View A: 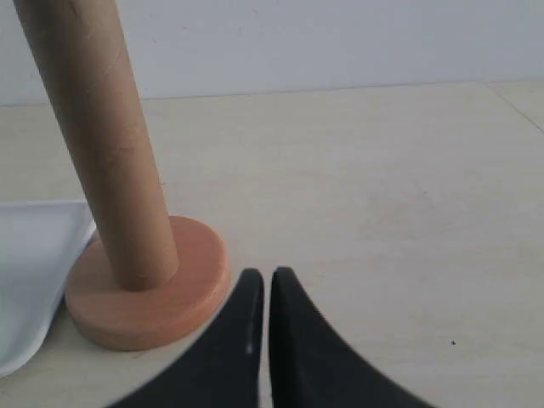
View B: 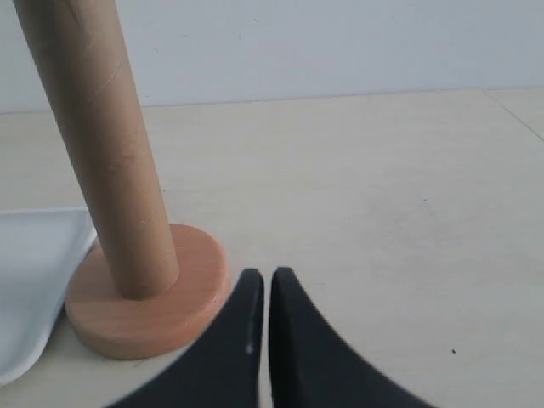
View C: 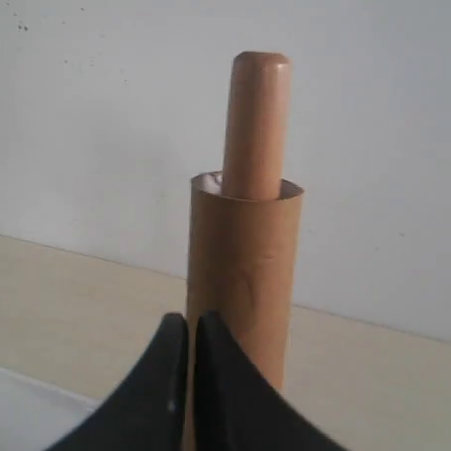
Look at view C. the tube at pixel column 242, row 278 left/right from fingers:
2.0 cm right
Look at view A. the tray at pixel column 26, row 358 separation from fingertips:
24.7 cm
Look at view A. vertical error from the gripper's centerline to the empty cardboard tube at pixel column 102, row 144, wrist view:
1.0 cm up
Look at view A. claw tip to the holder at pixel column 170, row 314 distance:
19.5 cm
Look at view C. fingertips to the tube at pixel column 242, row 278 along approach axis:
7.6 cm
